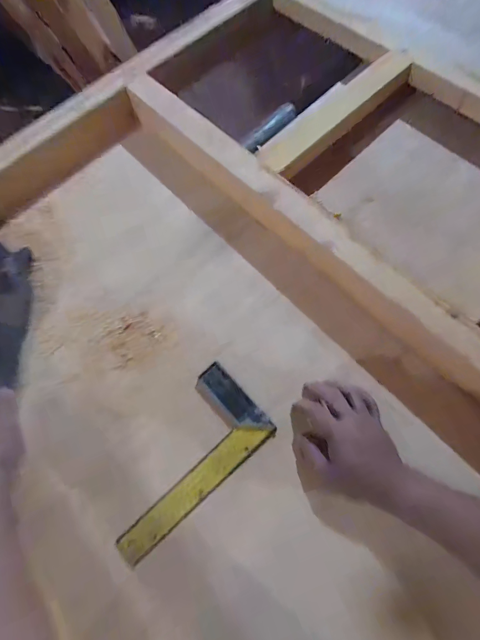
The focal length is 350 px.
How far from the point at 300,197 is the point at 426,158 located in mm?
236

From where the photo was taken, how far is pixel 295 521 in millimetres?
438

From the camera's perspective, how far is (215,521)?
449mm

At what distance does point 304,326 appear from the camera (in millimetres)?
526

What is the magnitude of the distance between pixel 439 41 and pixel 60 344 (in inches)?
32.00

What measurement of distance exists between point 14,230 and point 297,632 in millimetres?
728

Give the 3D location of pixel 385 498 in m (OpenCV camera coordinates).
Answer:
(0.166, 0.204, 0.400)

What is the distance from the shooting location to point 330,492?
1.412 feet

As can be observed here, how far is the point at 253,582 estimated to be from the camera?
1.390 feet

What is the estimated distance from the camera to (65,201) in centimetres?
64.2

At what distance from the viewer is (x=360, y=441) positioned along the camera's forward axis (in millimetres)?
425

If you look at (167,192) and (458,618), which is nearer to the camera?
(458,618)

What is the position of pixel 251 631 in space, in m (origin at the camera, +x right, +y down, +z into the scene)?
(0.013, 0.359, 0.403)

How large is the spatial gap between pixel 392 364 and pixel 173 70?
2.510ft

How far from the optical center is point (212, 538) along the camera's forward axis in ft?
1.452

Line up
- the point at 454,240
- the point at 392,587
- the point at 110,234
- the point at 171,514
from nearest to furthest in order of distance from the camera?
1. the point at 392,587
2. the point at 171,514
3. the point at 454,240
4. the point at 110,234

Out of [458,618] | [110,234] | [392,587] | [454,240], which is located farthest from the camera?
[110,234]

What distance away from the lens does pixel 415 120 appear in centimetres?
61.7

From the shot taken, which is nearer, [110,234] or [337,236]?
[337,236]

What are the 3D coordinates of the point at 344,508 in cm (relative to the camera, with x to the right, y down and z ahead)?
(12.6, 22.7, 42.1)

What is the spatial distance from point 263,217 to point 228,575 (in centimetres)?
50.4

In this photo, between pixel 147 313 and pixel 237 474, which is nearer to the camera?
pixel 237 474

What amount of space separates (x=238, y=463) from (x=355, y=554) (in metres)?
0.169
